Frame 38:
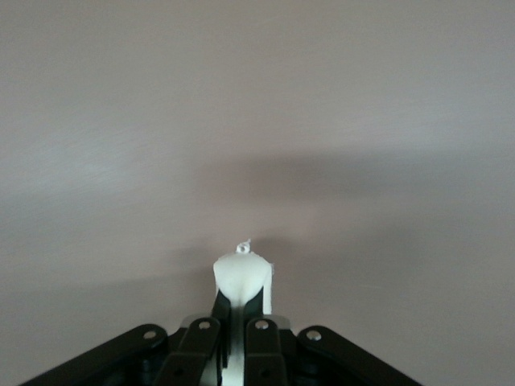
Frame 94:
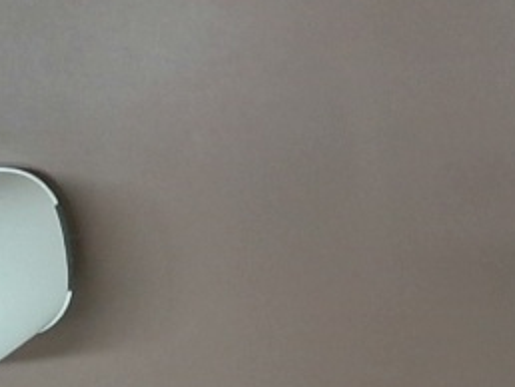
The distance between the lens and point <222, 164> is 61.2 cm.
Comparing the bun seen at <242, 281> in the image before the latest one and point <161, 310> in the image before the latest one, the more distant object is point <161, 310> in the image before the latest one.
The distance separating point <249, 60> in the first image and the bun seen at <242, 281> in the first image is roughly 12.9 cm.
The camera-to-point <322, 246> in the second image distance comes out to 61.1 cm.
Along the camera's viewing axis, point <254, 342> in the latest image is 62.9 cm out.
